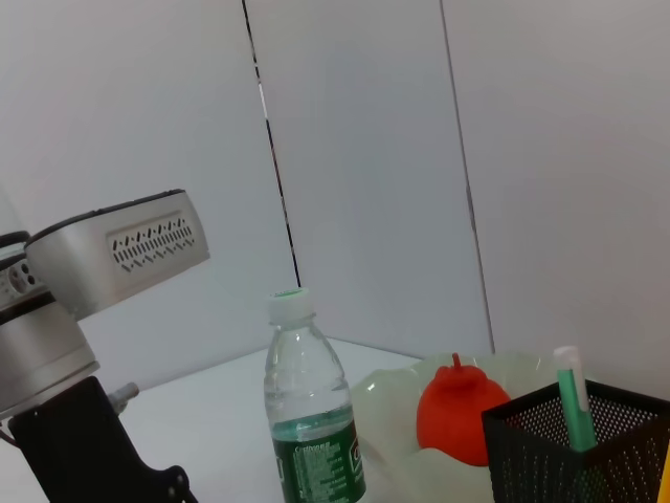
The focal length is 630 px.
the glossy red-orange fruit near column 458, row 410 further than 80 centimeters from cam
(Y/N)
N
Please tell me the depth of point column 382, row 231 as seen from the camera.
Its depth is about 80.8 centimeters.
distance camera point column 464, row 235
Maybe 68.7 centimeters.
Tell me the distance from the camera to point column 407, row 78.
I'd estimate 69.9 centimeters.
Let me know the depth of point column 598, row 79.
Depth: 51.5 centimeters.
Judging from the image, how far is point column 280, row 65 from the glossy red-orange fruit near column 458, row 410?
It's about 59.1 centimeters.
Compute the norm of the vector from point column 598, row 79 to point column 608, row 379.
Approximately 26.6 centimeters.
What is the depth value of point column 280, row 65?
Point column 280, row 65 sits about 91.3 centimeters away.
